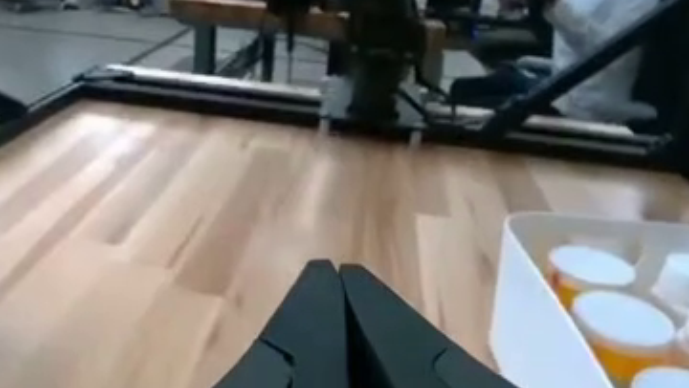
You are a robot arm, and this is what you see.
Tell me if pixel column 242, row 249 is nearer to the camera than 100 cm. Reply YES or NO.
YES
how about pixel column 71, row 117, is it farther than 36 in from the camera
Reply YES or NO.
NO
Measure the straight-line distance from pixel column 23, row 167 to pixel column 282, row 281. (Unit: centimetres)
Best guess: 29.8 cm.
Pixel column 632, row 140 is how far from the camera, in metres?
0.792 m, roughly.
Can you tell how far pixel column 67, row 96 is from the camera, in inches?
28.9 in.
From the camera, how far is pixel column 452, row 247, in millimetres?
Looks like 523 mm.
